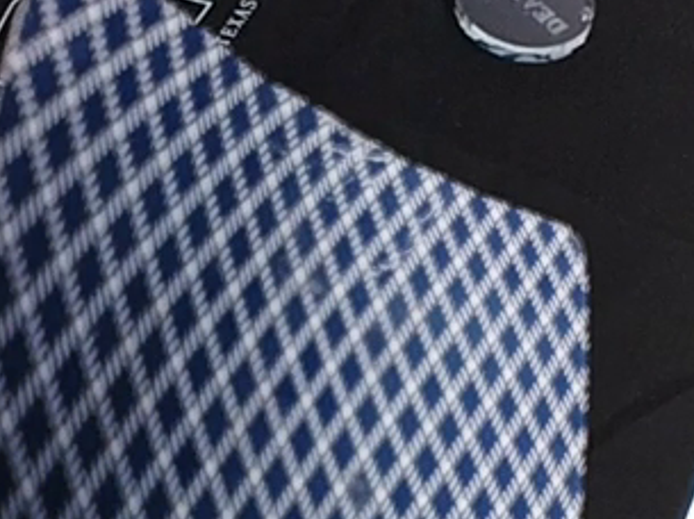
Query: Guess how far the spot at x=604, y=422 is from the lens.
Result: 24.9 centimeters
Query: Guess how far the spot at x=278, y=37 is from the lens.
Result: 31.9 centimeters
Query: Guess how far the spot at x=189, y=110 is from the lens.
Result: 5.5 centimeters
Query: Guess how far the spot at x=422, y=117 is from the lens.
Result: 29.9 centimeters
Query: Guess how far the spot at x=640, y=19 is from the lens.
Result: 31.2 centimeters
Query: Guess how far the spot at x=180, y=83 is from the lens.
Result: 5.5 centimeters
